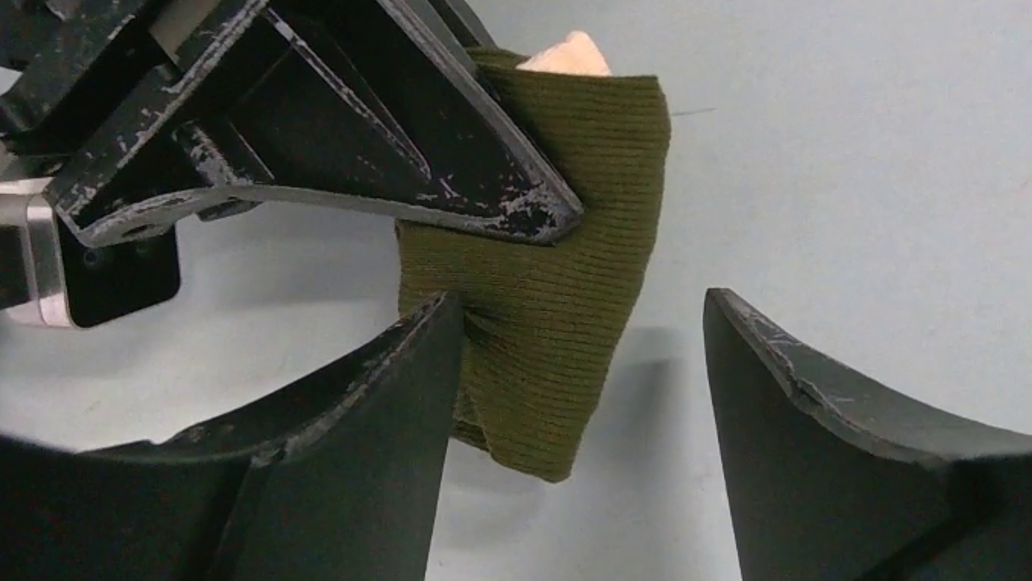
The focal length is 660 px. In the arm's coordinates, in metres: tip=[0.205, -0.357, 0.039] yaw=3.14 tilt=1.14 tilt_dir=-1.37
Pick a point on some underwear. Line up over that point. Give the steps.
Underwear: at (578, 237)
Going straight down, the gripper lands at: (581, 307)
Gap right in the picture ≈ 0.003 m
Gap up in the picture ≈ 0.015 m
Picture right, in the arm's axes = (cos(yaw), sin(yaw)) = (cos(3.14), sin(3.14)) = (-1.000, 0.002)
Picture up, in the arm's axes = (-sin(yaw), cos(yaw)) = (-0.002, -1.000)
Move = gap right · picture right + gap up · picture up = 0.003 · (-1.000, 0.002) + 0.015 · (-0.002, -1.000) = (-0.003, -0.015) m
Goal = tip + move = (0.205, -0.357) + (-0.003, -0.015) = (0.202, -0.372) m
Distance to move = √((-0.003)² + (-0.015)²) = 0.015 m
Lined up before the move (within 0.02 m)? 0.015 < 0.02, so yes
